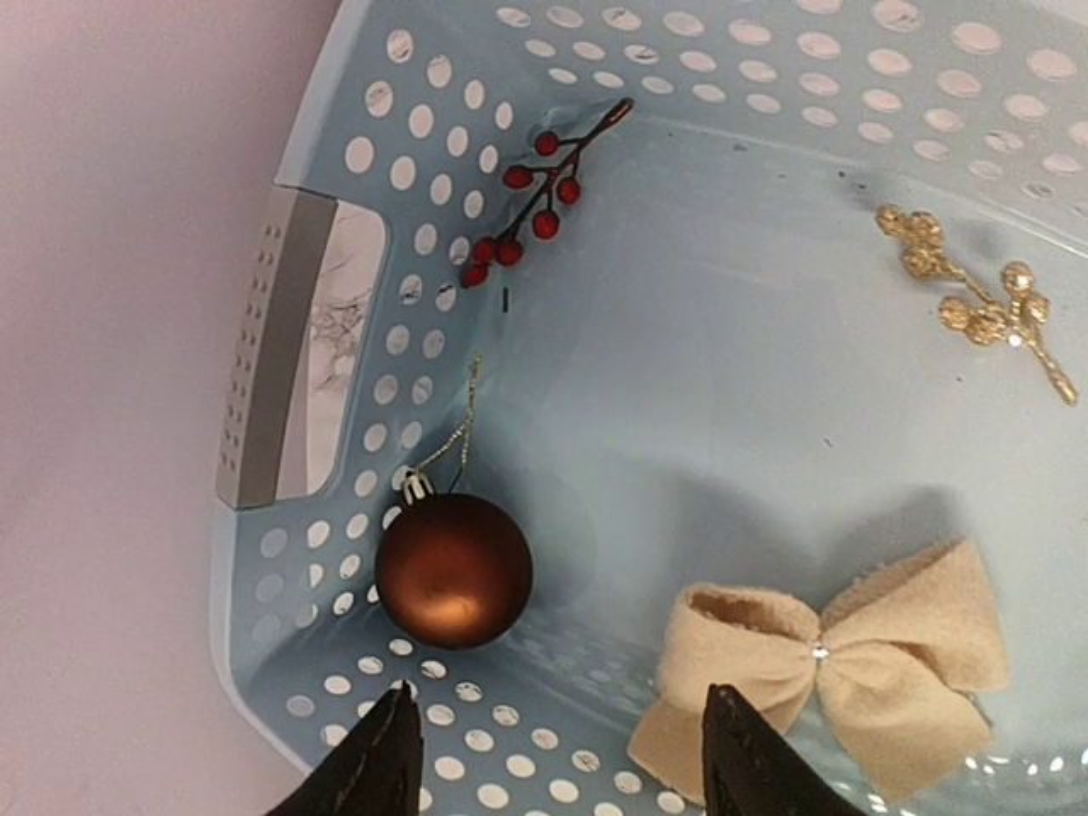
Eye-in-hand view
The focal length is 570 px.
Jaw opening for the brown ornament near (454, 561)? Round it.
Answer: about 2 in
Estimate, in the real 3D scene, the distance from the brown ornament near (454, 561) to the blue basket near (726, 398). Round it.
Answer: about 4 in
